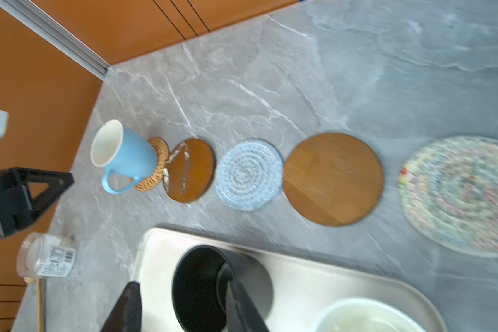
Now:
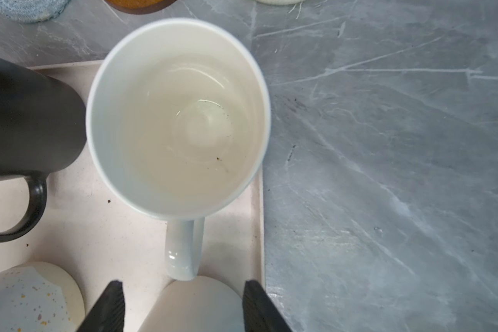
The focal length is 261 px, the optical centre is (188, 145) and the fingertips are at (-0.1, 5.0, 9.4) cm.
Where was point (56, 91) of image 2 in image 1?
[253, 268]
